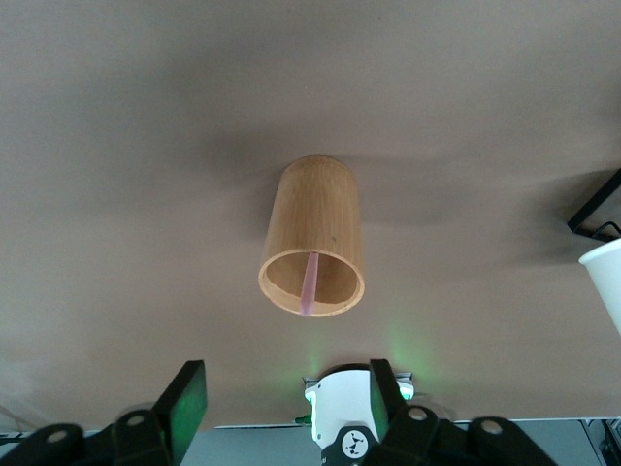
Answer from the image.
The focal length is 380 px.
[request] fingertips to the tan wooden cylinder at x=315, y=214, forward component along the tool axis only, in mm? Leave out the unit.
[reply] 135
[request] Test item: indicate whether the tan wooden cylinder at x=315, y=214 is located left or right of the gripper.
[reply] right
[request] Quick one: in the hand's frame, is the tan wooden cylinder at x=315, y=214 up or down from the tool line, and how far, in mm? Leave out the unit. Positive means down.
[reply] -60
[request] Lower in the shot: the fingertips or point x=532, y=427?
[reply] point x=532, y=427
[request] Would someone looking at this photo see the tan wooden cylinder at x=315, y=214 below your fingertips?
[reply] no
